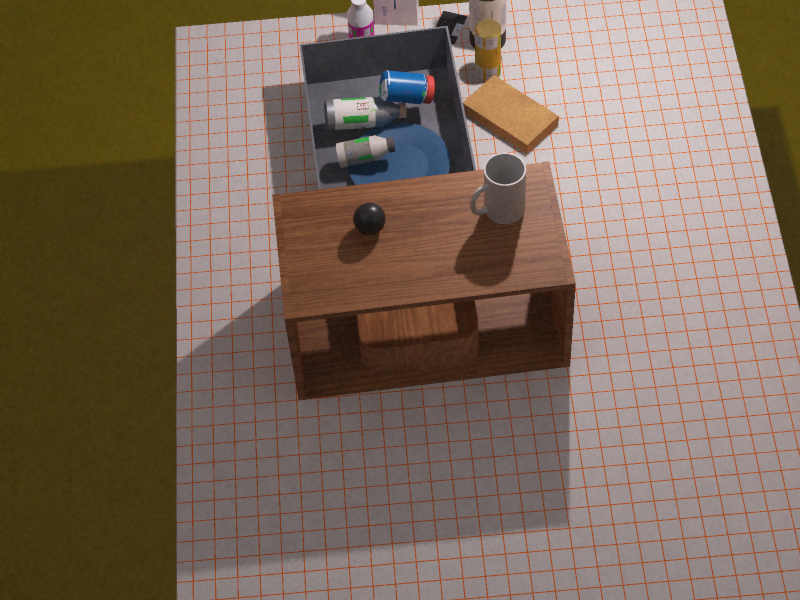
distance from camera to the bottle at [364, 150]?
3.42 meters

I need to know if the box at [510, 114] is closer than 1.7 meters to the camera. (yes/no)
No

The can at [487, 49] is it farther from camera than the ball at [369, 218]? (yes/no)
Yes

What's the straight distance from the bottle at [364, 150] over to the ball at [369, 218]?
0.43 meters

